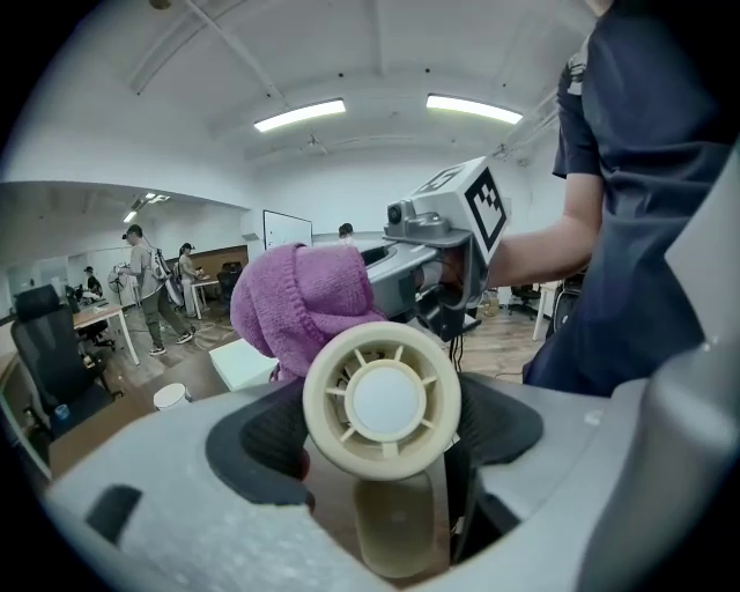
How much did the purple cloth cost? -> The photo can't show that.
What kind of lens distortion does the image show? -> Fisheye, with dark corners.
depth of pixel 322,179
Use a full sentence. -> In this image, the depth of pixel 322,179 is roughly 2.90 m.
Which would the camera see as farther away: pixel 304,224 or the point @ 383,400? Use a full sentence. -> Of the two, pixel 304,224 and the point @ 383,400, the farther is pixel 304,224.
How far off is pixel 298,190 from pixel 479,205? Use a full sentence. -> The 3D distance between pixel 479,205 and pixel 298,190 comes to 3.79 m.
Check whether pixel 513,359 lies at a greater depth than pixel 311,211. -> No
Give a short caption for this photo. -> Grippers holding a cream object and purple cloth
